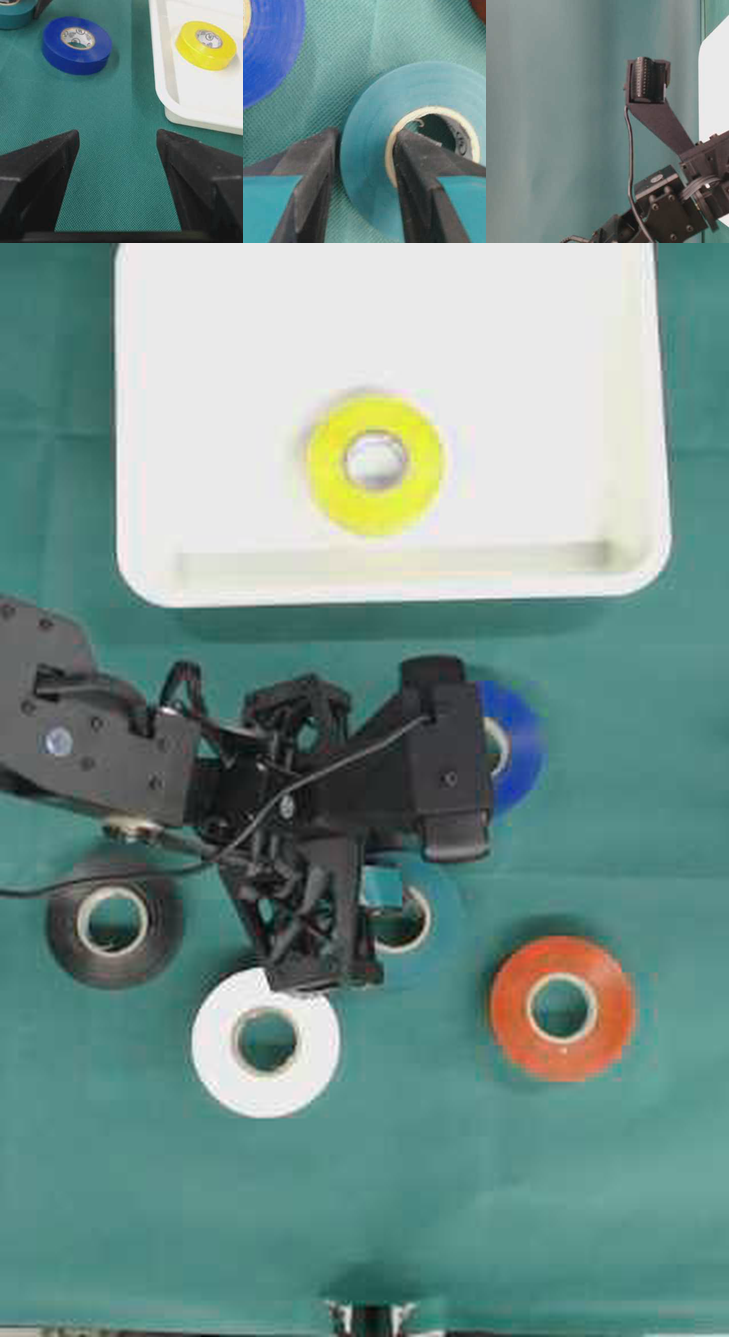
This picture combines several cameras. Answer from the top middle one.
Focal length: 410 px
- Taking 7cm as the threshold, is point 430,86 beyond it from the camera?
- Yes.
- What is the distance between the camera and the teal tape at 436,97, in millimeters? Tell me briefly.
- The teal tape at 436,97 has a depth from the camera of 150mm.
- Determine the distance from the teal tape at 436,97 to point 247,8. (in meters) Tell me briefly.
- The segment joining the teal tape at 436,97 and point 247,8 has a length of 0.074m.
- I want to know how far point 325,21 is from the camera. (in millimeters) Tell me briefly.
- The range from the camera to point 325,21 is 164mm.
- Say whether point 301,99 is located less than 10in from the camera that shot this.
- Yes.
